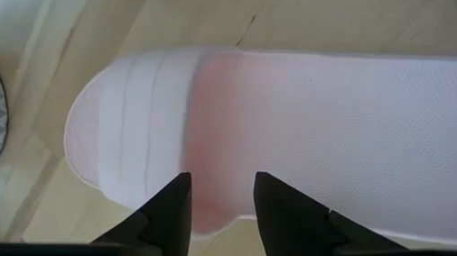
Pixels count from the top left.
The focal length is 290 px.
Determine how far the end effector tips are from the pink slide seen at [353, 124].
Around 0.075 m
